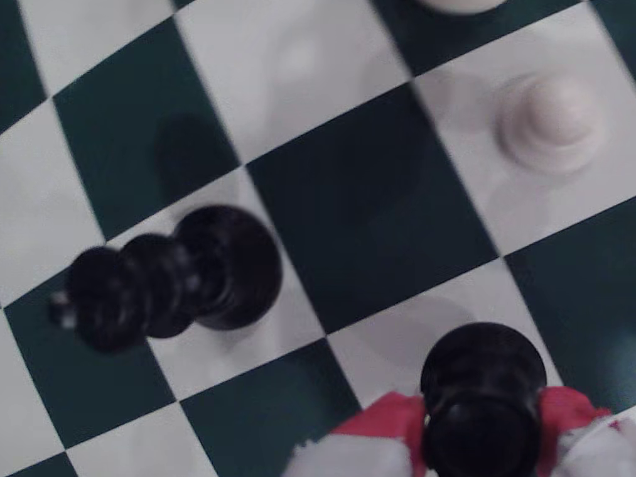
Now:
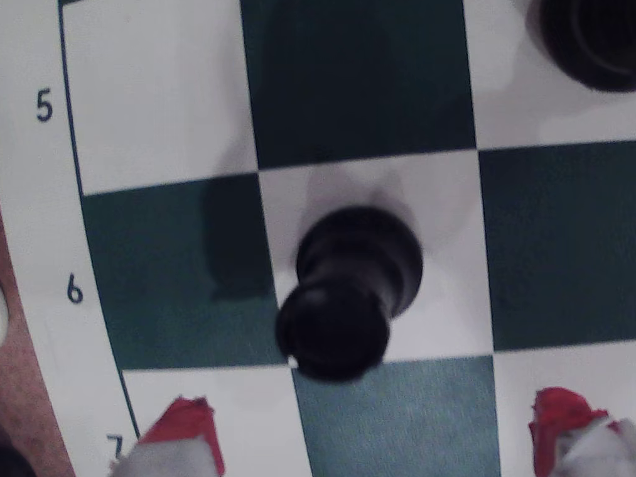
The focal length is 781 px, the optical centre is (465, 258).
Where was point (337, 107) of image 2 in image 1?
[87, 400]
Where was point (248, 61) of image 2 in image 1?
[31, 382]
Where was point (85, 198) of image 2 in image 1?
out of view
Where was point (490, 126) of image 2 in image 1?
[177, 386]
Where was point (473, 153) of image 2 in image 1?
[175, 409]
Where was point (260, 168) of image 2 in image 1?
[65, 453]
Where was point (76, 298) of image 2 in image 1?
out of view
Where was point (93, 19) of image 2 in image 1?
out of view
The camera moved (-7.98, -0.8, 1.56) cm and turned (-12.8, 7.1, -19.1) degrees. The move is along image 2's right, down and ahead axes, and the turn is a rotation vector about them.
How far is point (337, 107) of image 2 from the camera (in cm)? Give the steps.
Match in image 1: (87, 400)
Lens distortion: too large to triangulate
Depth ≈ 12.1 cm
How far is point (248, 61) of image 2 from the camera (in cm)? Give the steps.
Match in image 1: (31, 382)
Lens distortion: too large to triangulate
Depth ≈ 11.9 cm
